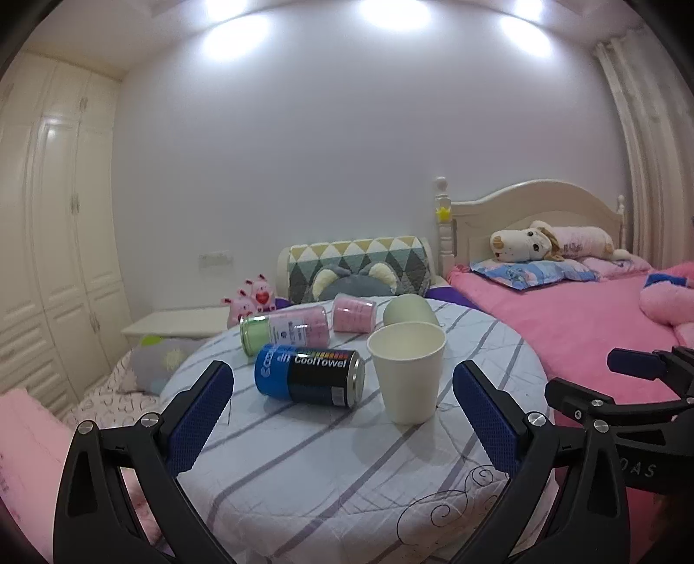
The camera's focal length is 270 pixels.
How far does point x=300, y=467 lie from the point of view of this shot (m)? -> 0.186 metres.
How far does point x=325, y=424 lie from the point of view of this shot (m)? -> 0.243 metres.
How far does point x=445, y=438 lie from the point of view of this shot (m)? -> 0.200 metres.
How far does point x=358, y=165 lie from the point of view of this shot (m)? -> 1.281 metres.
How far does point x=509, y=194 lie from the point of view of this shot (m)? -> 1.221 metres.
